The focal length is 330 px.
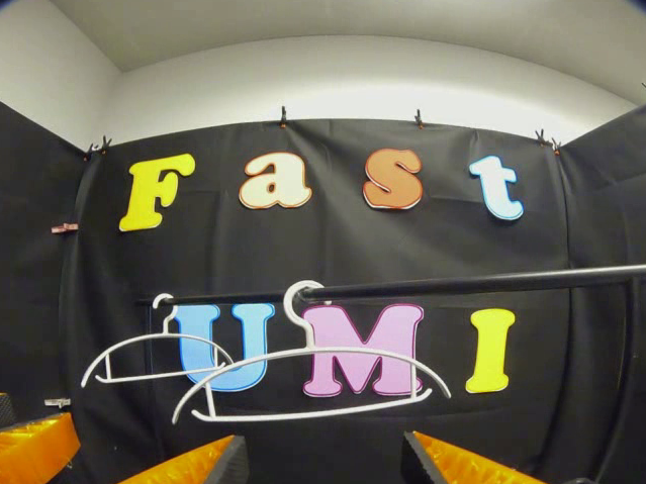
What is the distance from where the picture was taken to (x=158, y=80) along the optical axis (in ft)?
4.748

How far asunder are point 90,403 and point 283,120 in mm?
1345

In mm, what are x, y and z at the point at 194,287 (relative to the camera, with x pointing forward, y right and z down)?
(907, -385, 145)

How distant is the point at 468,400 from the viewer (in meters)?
0.767

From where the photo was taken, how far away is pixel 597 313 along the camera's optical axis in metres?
0.753

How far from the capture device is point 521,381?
0.774m

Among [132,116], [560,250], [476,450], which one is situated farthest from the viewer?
[132,116]

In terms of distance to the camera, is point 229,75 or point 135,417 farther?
point 229,75

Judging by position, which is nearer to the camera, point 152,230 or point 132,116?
point 152,230

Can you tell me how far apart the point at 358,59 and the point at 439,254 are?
52.10 inches

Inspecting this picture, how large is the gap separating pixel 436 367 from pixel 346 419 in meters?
0.307

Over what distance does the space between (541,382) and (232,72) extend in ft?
6.656

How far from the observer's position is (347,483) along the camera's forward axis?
2.330ft

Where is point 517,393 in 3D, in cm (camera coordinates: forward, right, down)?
(76.2, 60.8, 49.9)

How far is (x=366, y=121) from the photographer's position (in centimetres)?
114.3

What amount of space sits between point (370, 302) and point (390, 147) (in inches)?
24.68

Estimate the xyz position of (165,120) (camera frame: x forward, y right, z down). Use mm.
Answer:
(1218, -676, -635)

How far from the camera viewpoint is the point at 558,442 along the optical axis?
0.655 m

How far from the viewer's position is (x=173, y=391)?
2.661ft

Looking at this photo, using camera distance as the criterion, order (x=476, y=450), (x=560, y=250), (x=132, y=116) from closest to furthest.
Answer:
(x=476, y=450)
(x=560, y=250)
(x=132, y=116)

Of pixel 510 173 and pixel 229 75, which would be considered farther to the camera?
pixel 229 75

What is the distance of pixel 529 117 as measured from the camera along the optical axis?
1.347 meters

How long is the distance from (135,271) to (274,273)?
1.525 feet
